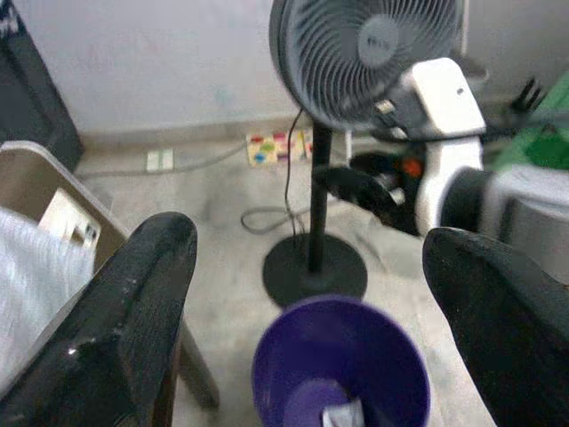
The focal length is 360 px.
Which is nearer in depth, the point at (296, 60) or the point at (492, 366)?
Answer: the point at (492, 366)
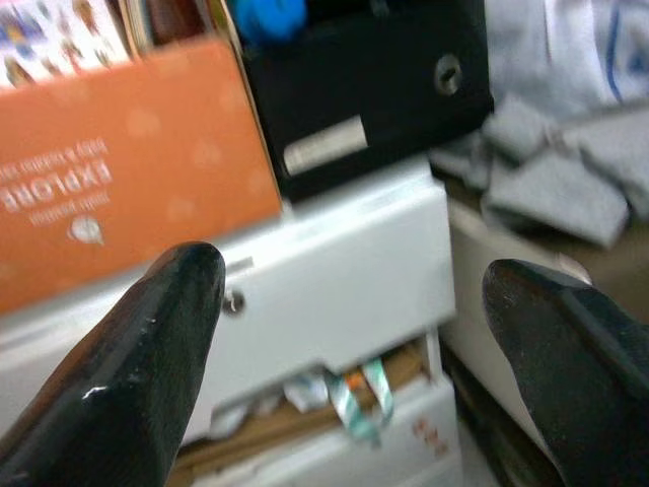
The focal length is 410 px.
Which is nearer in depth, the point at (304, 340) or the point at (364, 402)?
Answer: the point at (304, 340)
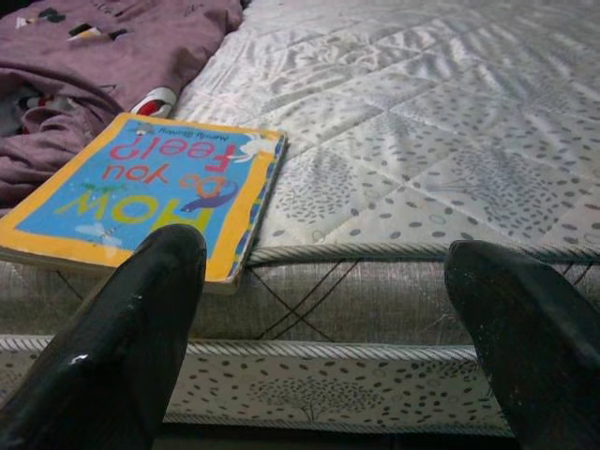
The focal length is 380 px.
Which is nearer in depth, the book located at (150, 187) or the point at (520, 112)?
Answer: the book located at (150, 187)
